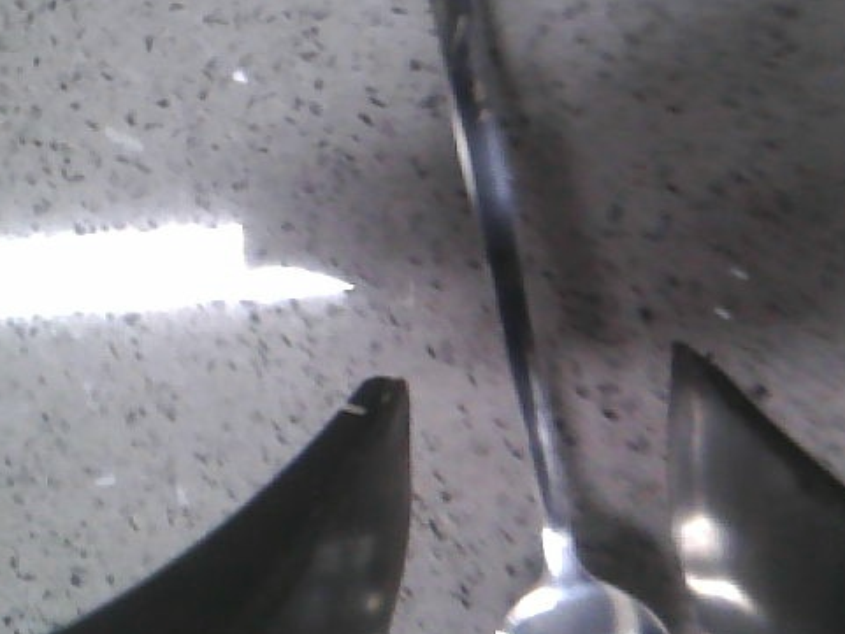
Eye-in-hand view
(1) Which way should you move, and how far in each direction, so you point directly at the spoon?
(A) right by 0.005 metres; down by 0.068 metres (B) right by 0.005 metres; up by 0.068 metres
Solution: A
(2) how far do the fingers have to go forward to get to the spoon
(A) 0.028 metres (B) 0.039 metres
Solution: B
